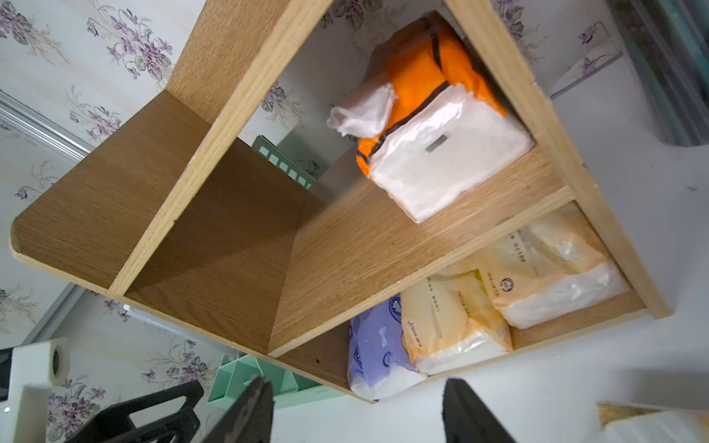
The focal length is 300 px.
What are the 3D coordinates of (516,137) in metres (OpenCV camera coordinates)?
(0.098, -0.047, 0.186)

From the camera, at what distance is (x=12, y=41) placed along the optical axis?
54.4 centimetres

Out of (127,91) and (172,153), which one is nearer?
(172,153)

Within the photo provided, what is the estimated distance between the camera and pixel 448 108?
0.595 ft

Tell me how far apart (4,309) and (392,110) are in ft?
2.542

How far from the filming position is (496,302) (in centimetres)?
26.3

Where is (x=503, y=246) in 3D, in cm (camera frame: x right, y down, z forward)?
(13.6, 2.1, 27.9)

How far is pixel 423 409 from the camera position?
0.337m

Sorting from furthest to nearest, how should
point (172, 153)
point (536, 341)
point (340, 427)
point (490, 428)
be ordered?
point (340, 427)
point (172, 153)
point (536, 341)
point (490, 428)

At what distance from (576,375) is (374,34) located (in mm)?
464

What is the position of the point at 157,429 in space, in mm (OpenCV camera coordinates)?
(-133, 130, 200)

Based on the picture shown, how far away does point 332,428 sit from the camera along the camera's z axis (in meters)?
0.418

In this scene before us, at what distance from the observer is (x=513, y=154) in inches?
7.47

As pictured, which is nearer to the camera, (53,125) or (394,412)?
(394,412)

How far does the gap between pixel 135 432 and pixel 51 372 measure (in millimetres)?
78

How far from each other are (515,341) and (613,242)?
0.142 meters

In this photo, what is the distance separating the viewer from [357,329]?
1.197 ft

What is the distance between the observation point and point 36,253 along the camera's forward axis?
226mm

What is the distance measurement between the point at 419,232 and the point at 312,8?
155 mm

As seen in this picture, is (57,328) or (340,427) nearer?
(340,427)

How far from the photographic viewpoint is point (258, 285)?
347 millimetres

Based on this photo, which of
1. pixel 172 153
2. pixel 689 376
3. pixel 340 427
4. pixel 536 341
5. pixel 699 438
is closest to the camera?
pixel 699 438

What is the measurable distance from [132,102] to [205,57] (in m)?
0.374
